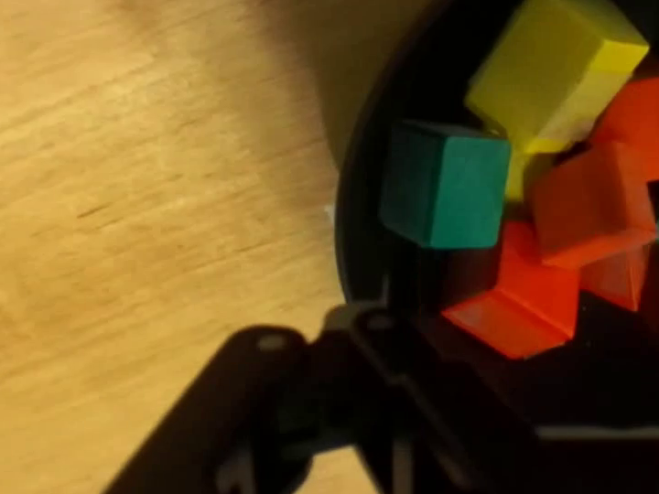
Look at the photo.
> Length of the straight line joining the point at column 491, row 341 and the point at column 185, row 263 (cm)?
11.4 centimetres
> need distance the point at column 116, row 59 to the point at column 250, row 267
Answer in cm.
8.4 centimetres
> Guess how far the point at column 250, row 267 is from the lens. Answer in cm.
25.6 centimetres
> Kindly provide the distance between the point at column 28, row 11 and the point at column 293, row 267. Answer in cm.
11.7 centimetres
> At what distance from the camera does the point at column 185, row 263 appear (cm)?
25.5 centimetres
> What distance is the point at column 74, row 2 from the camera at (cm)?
20.9 centimetres
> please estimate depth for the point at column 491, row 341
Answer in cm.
22.0 centimetres
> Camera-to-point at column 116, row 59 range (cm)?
21.7 centimetres
